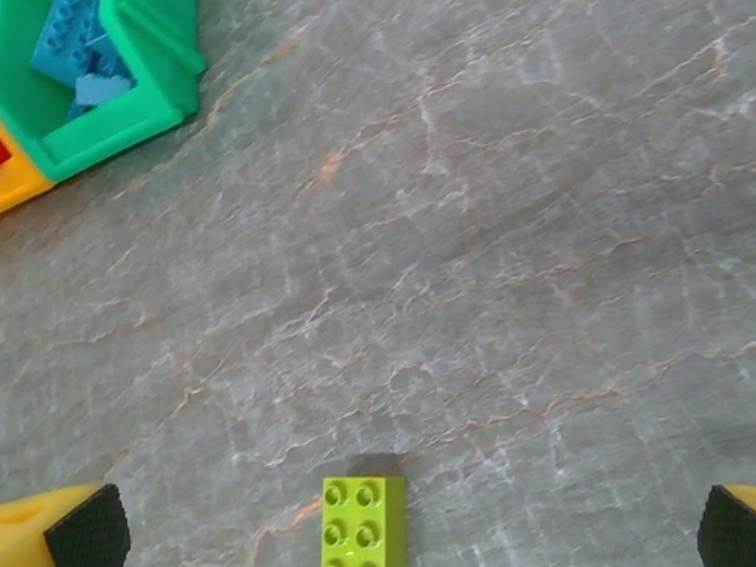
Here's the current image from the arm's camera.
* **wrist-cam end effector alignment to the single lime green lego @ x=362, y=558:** 2.0 cm left, 13.4 cm down.
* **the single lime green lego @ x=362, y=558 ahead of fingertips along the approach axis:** 10.2 cm.
